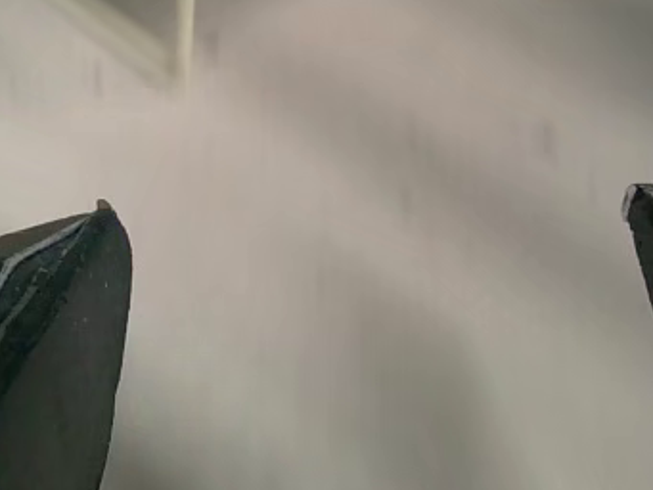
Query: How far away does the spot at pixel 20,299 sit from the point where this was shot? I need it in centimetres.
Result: About 7.0 cm from the camera.
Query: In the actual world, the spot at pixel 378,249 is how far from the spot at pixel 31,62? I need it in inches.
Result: 3.6 in or so.
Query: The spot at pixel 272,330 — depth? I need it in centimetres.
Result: 13.6 cm from the camera.
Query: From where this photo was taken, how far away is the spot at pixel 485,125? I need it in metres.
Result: Its depth is about 0.188 m.
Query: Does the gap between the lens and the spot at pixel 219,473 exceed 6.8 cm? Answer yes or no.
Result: Yes
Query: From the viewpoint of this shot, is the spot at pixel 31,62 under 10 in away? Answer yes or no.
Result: Yes
